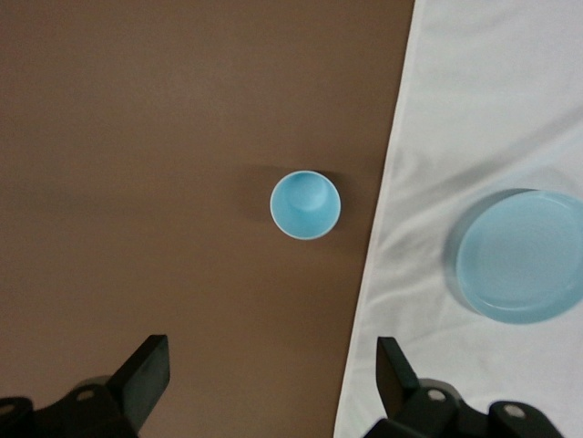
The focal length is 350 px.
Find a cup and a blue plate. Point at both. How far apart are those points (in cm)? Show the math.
Cup: at (304, 204), depth ≈ 46.3 cm
Blue plate: at (520, 256), depth ≈ 46.5 cm
Difference across the image ≈ 29.5 cm
Depth difference = 46.5 - 46.3 = 0.2 cm
Distance = √(difference across the image² + depth difference²) = √(29.5² + 0.2²) = 29.5 cm
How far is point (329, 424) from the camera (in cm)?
56.2
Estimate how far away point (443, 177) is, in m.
0.45
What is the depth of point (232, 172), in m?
0.46
